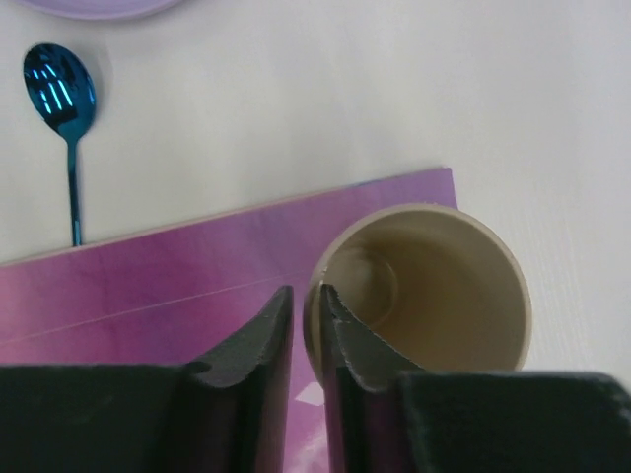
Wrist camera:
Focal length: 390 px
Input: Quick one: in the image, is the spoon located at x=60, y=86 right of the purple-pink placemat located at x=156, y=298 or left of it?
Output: left
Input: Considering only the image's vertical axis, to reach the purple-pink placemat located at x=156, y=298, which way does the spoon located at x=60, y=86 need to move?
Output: down
